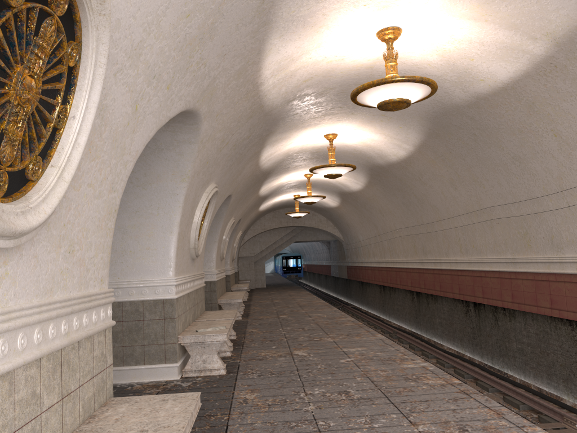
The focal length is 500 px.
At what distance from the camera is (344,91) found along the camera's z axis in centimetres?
793

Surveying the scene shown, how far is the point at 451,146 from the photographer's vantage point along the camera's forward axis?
30.0ft

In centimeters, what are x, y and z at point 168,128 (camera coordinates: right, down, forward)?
(-126, -93, 527)

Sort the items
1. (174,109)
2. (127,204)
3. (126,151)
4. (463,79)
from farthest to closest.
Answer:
(463,79) → (127,204) → (174,109) → (126,151)

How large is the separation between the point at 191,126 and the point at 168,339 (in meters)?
2.63

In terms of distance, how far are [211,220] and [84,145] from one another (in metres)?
7.16

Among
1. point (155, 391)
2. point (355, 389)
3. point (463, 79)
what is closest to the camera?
point (355, 389)

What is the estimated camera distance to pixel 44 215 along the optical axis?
2.15 m

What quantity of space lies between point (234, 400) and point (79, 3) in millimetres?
4002

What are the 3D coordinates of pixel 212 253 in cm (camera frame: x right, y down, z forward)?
(-184, 90, 1216)

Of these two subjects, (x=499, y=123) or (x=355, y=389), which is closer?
(x=355, y=389)

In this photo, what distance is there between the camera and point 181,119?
5076 mm

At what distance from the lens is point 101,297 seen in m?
3.23

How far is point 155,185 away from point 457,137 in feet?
17.6

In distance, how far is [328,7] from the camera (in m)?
4.98

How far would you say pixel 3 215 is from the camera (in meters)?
1.85

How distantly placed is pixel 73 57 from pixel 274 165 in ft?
33.1

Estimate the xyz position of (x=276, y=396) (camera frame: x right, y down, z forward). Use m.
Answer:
(-0.12, 1.83, 5.09)

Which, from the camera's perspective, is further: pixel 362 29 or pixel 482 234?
pixel 482 234

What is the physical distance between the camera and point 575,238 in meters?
7.11

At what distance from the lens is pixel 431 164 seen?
10.5 m

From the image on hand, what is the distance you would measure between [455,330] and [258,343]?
577 cm

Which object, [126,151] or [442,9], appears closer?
[126,151]
